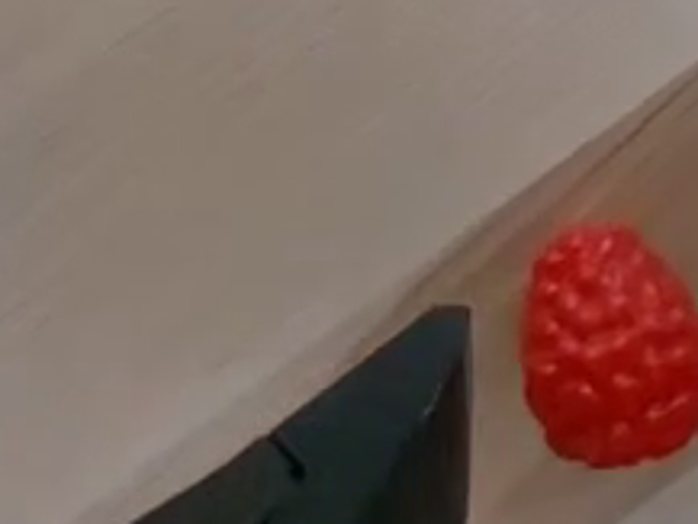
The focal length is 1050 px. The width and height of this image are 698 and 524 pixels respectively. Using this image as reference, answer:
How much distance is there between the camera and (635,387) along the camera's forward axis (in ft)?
0.376

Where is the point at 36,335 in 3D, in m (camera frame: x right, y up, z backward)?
(-0.038, -0.009, -0.140)

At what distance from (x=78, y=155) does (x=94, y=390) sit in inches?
1.18

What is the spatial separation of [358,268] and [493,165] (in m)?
0.021

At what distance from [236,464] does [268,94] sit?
6.5 cm

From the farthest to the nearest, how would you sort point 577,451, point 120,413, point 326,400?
1. point 120,413
2. point 577,451
3. point 326,400

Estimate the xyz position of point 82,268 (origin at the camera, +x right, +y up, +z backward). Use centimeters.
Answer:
(-3.2, 0.0, -13.7)

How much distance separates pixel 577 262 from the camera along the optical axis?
0.390ft

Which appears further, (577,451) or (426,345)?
(577,451)

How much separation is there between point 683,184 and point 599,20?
2.4 centimetres

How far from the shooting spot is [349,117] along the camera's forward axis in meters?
0.129

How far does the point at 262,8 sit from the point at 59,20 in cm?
2.3

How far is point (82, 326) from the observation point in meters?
0.139

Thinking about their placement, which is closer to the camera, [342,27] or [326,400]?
[326,400]

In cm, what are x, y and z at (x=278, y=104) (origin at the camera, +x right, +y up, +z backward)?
(-0.8, 1.9, -13.0)

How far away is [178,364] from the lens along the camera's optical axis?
0.139 meters

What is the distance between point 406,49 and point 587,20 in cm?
2.2

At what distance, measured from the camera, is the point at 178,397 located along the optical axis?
141mm

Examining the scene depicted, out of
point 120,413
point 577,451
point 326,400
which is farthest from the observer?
point 120,413

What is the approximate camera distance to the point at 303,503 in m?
0.068

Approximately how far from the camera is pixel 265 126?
131 millimetres

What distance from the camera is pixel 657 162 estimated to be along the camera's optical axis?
5.05 inches
